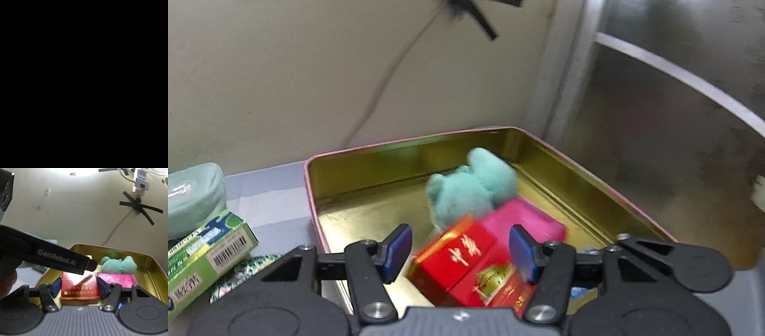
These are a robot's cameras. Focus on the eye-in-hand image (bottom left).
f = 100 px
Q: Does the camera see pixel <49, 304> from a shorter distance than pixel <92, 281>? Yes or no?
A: yes
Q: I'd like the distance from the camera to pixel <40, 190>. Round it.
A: 42 cm
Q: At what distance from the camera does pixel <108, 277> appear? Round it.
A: 20 cm
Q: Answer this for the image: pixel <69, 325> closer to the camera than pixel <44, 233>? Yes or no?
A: yes
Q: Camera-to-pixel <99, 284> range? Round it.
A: 12 cm
